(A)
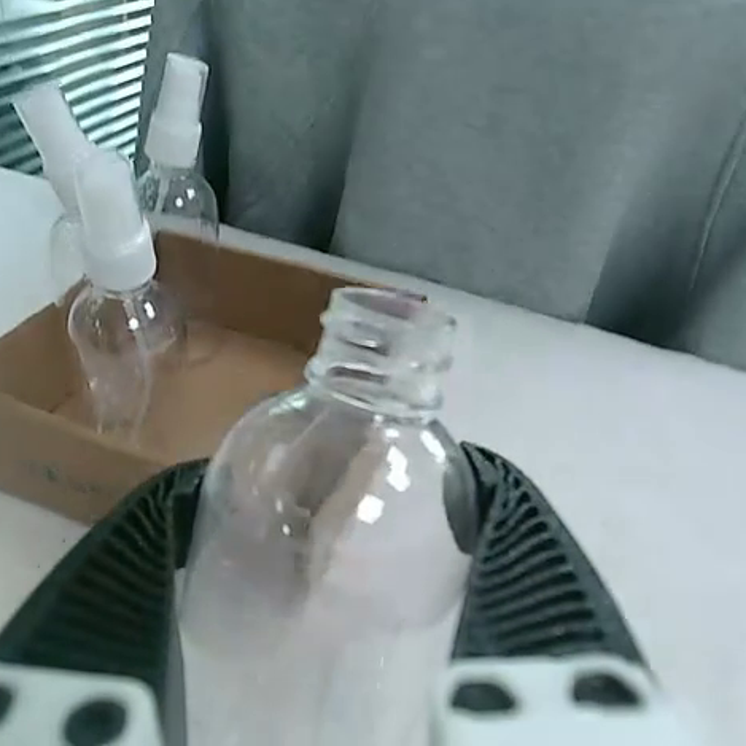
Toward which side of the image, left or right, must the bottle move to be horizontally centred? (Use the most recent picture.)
Right.
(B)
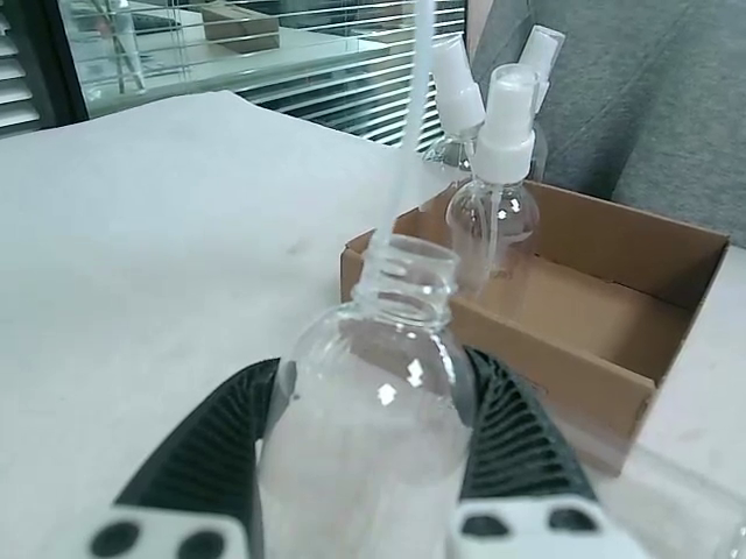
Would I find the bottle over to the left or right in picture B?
Right.
